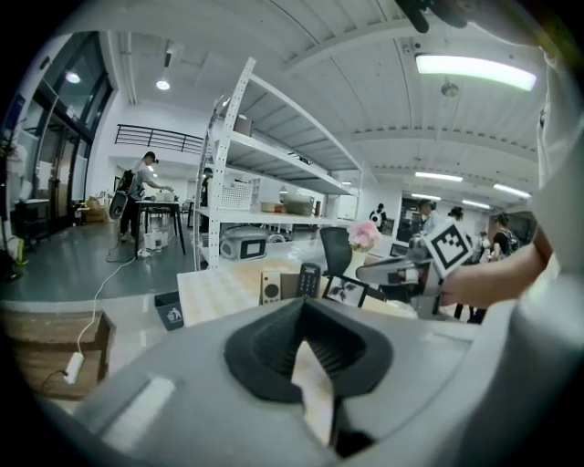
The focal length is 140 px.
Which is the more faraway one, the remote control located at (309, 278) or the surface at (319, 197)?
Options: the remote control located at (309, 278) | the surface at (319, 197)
the surface at (319, 197)
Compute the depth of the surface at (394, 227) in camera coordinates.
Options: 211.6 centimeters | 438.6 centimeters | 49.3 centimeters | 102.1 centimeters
438.6 centimeters
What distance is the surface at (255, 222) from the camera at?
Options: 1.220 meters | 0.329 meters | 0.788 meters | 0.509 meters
0.788 meters
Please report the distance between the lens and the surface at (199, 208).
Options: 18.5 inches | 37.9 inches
37.9 inches
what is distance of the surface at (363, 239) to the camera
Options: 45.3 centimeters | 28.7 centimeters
45.3 centimeters
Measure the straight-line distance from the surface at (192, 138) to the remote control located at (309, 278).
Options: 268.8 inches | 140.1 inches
268.8 inches
